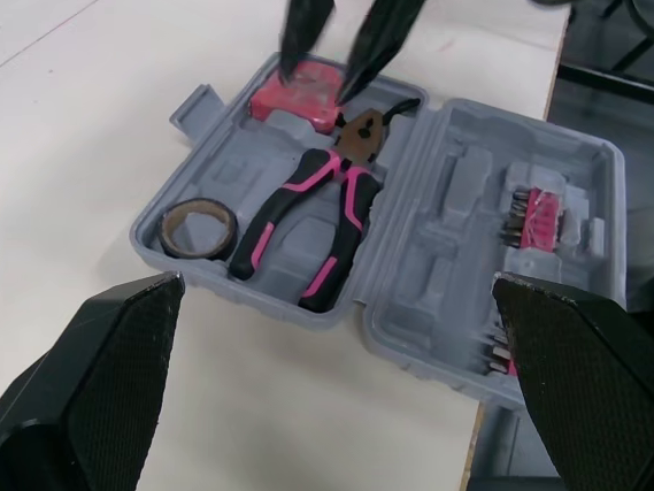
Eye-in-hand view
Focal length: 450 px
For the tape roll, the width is 4.3 cm.
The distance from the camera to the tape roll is 25.2 cm.
